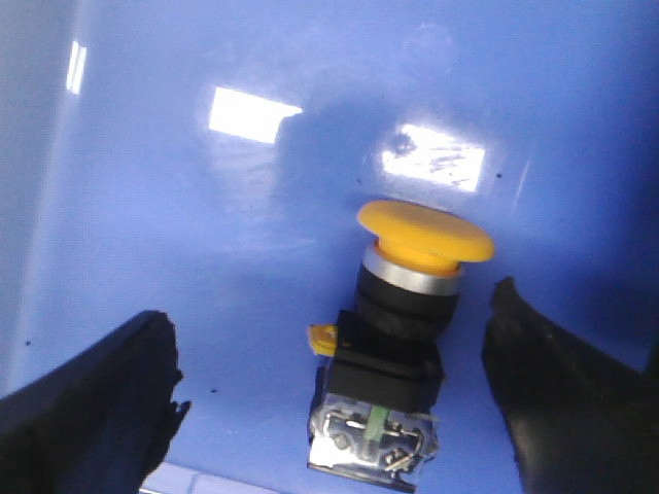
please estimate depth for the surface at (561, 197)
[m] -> About 0.16 meters.
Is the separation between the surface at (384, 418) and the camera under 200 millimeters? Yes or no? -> Yes.
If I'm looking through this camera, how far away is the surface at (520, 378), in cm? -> About 10 centimeters.
